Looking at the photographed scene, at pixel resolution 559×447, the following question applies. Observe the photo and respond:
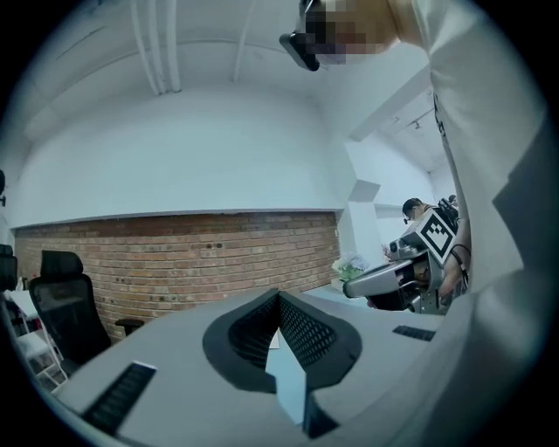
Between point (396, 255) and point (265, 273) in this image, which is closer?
point (396, 255)

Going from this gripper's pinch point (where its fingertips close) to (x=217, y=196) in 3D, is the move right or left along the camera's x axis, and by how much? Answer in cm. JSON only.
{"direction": "left", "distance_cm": 41.0}

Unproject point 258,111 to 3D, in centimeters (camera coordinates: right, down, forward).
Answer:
(-21.0, -110.6, 105.2)

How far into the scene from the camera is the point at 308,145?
1164 millimetres

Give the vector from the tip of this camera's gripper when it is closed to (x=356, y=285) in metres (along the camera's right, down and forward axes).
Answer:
(0.100, 0.035, 0.053)

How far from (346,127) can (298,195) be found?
0.96m

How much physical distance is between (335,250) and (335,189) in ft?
1.90

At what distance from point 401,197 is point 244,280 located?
246.7cm

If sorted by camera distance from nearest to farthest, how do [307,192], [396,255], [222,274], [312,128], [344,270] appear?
[396,255]
[344,270]
[222,274]
[307,192]
[312,128]

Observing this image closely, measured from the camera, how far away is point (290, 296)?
3.83 inches

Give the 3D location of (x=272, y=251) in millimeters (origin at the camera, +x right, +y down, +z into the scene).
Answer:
(-57, 205, 984)

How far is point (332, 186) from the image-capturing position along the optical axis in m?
1.15

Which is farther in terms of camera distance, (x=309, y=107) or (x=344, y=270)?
(x=309, y=107)

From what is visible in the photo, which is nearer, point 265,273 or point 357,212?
point 265,273

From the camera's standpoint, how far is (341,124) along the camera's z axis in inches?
45.10

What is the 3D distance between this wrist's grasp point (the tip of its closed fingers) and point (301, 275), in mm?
997

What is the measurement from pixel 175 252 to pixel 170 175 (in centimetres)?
52.1

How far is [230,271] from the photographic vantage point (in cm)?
84.8

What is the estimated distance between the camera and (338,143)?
111.3cm

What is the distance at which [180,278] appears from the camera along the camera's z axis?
723 mm

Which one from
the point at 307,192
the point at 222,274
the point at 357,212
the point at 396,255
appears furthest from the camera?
the point at 357,212

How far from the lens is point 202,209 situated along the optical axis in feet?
2.42

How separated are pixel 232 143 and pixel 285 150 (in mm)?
435

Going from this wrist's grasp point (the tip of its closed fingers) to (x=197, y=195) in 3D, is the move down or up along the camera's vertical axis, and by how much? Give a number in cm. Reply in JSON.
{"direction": "up", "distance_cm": 22.9}

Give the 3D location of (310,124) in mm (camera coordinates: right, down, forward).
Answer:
(337, -1123, 1259)

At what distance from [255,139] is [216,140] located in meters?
0.31

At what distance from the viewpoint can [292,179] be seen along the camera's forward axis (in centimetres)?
100.7
